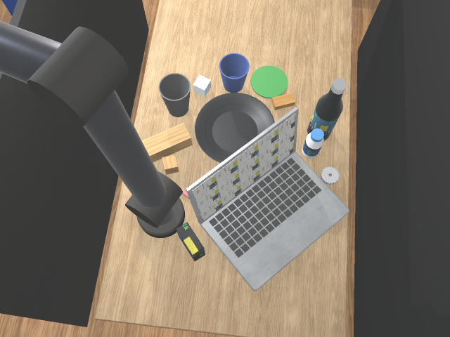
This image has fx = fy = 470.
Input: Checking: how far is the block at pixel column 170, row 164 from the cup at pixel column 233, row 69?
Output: 32cm
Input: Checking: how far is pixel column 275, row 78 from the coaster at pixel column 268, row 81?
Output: 2cm
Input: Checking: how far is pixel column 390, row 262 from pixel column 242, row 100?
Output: 71cm
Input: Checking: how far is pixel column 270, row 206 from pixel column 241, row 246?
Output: 12cm
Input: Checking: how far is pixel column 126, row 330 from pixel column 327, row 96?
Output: 125cm
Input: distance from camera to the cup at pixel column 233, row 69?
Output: 125cm
